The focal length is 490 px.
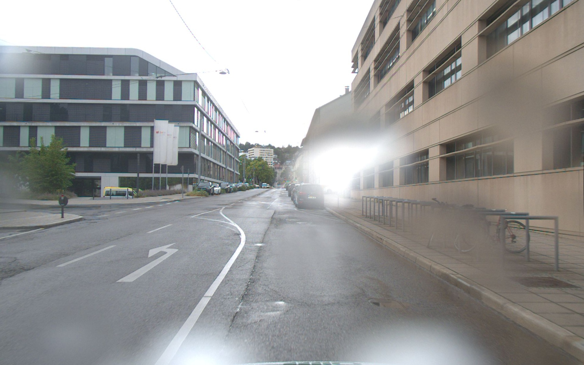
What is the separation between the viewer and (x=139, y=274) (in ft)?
28.0

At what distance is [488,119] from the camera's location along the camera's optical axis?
60.4 ft

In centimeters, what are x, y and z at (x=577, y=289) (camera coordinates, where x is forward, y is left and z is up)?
(684, -391, -146)

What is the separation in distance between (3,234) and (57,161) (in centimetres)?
3425

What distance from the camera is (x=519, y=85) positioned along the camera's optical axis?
15984mm

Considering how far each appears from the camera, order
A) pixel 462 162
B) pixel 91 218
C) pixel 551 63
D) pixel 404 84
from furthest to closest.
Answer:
pixel 404 84 → pixel 462 162 → pixel 91 218 → pixel 551 63

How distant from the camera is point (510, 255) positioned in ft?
32.8

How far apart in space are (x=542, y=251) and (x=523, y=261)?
5.58 feet

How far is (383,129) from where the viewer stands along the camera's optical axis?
1502 inches

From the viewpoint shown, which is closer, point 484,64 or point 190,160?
point 484,64

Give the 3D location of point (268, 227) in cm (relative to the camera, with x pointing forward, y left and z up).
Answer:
(1741, 101, -163)

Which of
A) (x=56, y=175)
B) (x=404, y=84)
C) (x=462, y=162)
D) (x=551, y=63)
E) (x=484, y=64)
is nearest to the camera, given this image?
(x=551, y=63)

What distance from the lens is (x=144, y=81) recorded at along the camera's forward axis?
76530mm

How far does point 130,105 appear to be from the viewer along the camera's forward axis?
76.6 m

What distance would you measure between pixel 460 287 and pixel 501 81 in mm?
11949

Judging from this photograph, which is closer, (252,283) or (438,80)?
(252,283)

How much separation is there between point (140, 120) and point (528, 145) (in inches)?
2730

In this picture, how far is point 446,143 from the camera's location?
24.0 metres

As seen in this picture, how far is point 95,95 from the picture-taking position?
7659cm

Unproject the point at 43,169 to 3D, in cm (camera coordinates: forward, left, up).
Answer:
(4721, 2439, 89)

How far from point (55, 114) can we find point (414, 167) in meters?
63.6

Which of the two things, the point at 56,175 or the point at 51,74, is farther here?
the point at 51,74

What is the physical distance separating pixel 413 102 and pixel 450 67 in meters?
7.05
